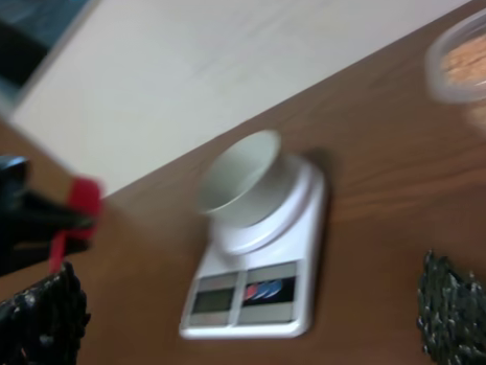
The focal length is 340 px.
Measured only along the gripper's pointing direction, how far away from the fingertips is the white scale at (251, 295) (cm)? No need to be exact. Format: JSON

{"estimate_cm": 17}

